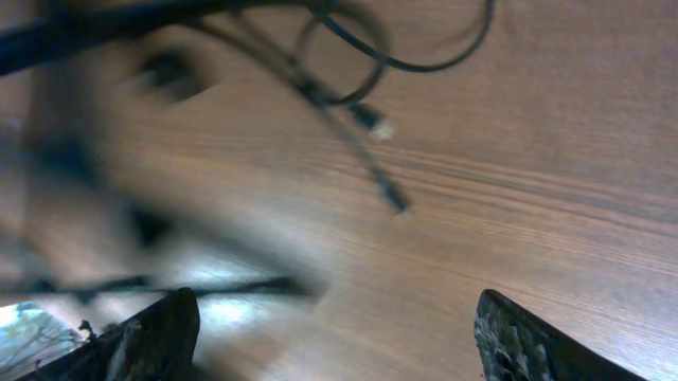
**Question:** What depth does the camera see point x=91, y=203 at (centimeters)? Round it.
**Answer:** 62 centimeters or so.

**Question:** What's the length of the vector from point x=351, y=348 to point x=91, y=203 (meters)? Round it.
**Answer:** Best guess: 0.54 meters.

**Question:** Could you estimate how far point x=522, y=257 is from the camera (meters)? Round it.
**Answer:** That's 0.29 meters.

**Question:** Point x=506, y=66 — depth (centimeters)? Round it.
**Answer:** Maybe 30 centimeters.

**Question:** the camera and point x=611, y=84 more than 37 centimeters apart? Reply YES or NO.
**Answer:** NO

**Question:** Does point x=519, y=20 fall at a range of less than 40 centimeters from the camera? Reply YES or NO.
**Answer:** YES

